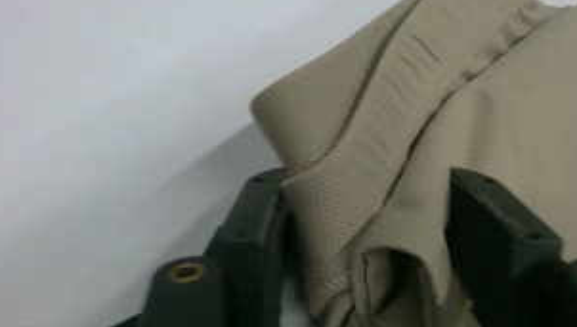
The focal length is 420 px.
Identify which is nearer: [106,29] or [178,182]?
[178,182]

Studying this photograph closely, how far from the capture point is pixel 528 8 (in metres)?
0.14

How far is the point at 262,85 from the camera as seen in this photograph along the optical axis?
0.14 metres

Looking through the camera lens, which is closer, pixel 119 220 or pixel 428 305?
pixel 428 305

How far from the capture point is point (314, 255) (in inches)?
3.26

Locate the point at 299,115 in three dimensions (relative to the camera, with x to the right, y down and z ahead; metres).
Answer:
(0.002, -0.010, 0.090)

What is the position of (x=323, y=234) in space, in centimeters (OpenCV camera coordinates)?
(0.7, 1.4, 8.3)

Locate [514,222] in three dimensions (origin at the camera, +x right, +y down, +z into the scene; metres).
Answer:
(0.039, 0.010, 0.068)

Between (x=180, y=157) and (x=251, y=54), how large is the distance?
4.8 cm

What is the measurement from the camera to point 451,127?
101 mm

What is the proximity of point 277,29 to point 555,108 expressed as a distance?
100 millimetres

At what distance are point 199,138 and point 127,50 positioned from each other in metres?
0.04

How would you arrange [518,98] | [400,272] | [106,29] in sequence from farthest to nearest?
[106,29] → [518,98] → [400,272]

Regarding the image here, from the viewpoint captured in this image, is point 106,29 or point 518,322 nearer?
point 518,322

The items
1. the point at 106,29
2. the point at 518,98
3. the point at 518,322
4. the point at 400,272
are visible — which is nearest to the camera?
the point at 518,322

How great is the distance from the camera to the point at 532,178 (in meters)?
0.11

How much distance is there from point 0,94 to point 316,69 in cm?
10.4

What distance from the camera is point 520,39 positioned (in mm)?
136

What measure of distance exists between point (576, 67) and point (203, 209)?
0.426 ft

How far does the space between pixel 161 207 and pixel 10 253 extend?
0.04 m

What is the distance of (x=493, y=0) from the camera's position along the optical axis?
13.3 centimetres

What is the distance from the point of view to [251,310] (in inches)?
2.75

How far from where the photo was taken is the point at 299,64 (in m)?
0.15
